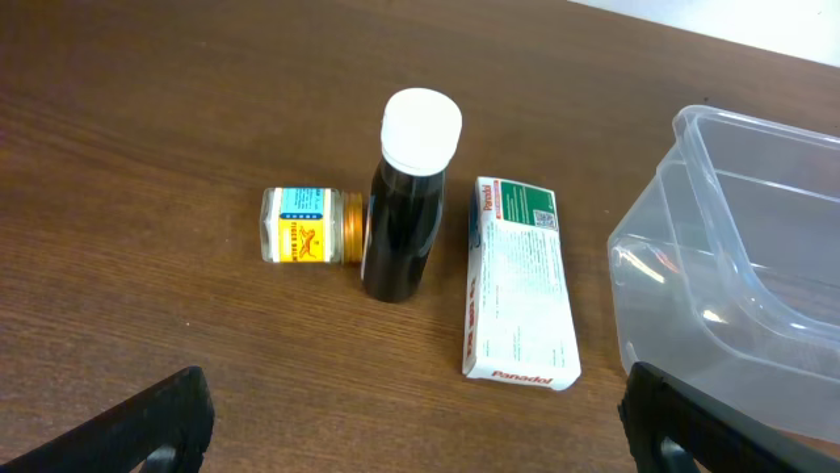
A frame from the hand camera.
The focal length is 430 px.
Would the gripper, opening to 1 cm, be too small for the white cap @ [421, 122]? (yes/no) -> yes
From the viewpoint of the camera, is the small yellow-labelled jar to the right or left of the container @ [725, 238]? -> left
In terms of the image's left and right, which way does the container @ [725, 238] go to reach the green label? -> left
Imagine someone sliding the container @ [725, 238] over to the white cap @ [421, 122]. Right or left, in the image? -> left
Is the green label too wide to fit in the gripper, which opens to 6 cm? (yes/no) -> no
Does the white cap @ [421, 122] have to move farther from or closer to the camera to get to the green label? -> farther
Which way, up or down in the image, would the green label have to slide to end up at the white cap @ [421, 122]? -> up
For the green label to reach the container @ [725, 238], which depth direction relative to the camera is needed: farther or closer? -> closer
